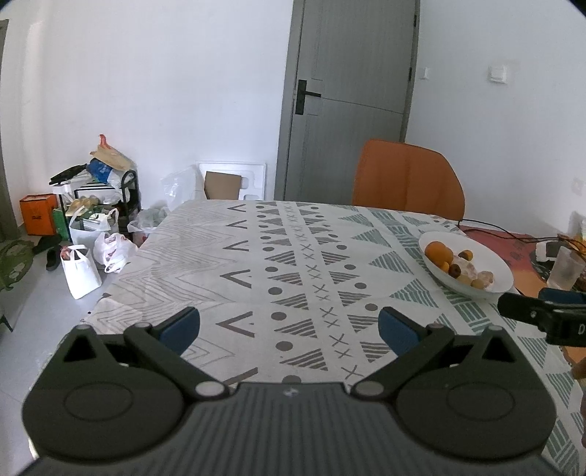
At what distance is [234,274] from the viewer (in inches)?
15.02

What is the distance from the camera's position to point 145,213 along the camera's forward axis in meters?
1.621

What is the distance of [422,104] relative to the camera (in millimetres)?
1486

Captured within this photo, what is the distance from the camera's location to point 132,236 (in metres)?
1.601

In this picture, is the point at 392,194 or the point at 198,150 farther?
the point at 198,150

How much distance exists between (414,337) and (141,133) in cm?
198.8

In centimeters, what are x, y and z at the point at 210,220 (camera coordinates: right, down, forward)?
(-16.3, -4.8, 53.0)

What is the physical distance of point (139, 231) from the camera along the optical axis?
1563 millimetres

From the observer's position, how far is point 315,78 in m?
1.512

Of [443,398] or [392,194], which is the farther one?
[392,194]

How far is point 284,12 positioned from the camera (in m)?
1.270

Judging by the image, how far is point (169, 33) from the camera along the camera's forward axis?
1249 mm

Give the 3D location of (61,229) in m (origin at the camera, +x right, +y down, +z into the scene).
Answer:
(-1.811, -0.120, 1.580)

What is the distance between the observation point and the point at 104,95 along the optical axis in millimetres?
1367

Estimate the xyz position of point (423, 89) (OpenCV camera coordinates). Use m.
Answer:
(0.879, -1.032, 1.440)

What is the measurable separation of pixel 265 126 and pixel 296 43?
606 millimetres

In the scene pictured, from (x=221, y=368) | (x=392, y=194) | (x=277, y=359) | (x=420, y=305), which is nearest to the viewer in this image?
(x=221, y=368)

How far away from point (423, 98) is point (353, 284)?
1674 millimetres

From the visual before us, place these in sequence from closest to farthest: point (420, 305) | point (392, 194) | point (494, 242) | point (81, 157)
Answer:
1. point (420, 305)
2. point (494, 242)
3. point (392, 194)
4. point (81, 157)

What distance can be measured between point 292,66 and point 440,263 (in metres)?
1.578

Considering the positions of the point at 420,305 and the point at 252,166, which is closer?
the point at 420,305

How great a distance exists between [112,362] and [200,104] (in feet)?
5.992

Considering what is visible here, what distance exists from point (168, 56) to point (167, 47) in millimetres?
64
